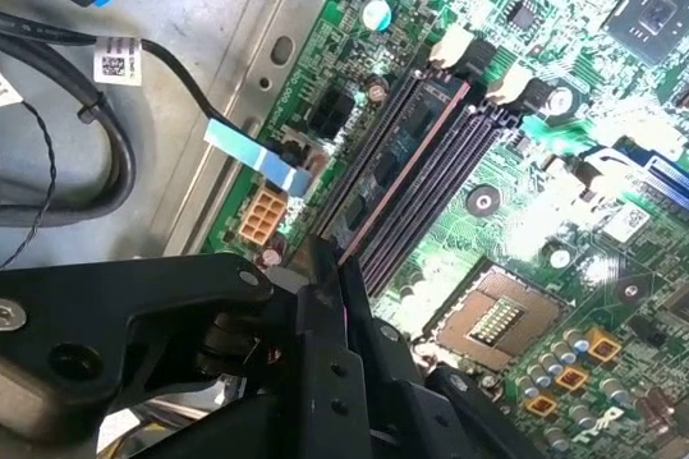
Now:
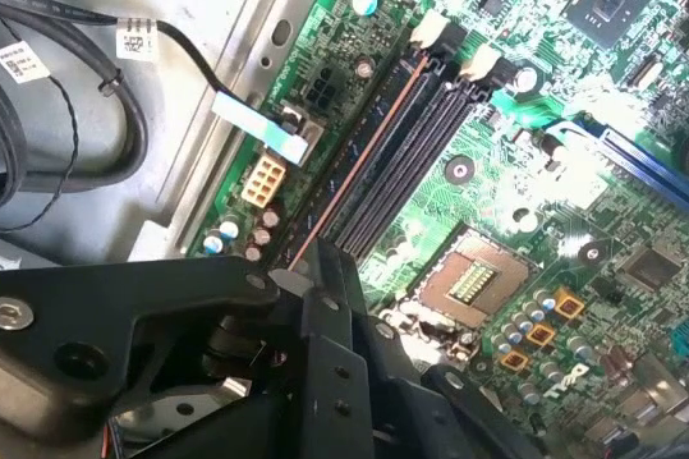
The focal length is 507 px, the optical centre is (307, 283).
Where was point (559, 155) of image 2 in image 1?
[596, 185]
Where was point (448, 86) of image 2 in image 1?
[471, 109]
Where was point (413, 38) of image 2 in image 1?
[433, 57]
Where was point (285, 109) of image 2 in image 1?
[287, 136]
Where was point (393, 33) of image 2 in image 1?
[408, 51]
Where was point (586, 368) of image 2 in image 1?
[620, 412]
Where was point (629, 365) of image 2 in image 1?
[670, 410]
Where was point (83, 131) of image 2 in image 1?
[63, 161]
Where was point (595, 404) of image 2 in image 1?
[629, 449]
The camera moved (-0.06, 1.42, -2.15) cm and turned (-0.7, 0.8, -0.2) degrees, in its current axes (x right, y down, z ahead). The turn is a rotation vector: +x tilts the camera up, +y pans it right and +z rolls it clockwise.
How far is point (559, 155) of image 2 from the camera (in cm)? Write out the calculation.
In image 1: (596, 185)
Lens distortion: small
Corrected for the turn = (596, 185) rotated by (0.7, -0.8, 0.2) degrees = (588, 180)
Parallax in x = 588 − 559 = 29 px
Pixels from centre = 588 − 307 = 281 px
Depth = (focal length × move right − pixels from centre × move ahead) / parallax = (507 × (-0.06) − 281 × (-2.15)) / 29 = (-30.42 − (-604.15)) / 29 = 573.73 / 29 = 19.8 cm
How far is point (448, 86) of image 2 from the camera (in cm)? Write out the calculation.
In image 1: (471, 109)
Lens distortion: small
Corrected for the turn = (471, 109) rotated by (0.7, -0.8, 0.2) degrees = (465, 103)
Parallax in x = 465 − 448 = 17 px
Pixels from centre = 465 − 307 = 158 px
Depth = (focal length × move right − pixels from centre × move ahead) / parallax = (507 × (-0.06) − 158 × (-2.15)) / 17 = (-30.42 − (-339.7)) / 17 = 309.28 / 17 = 18.2 cm
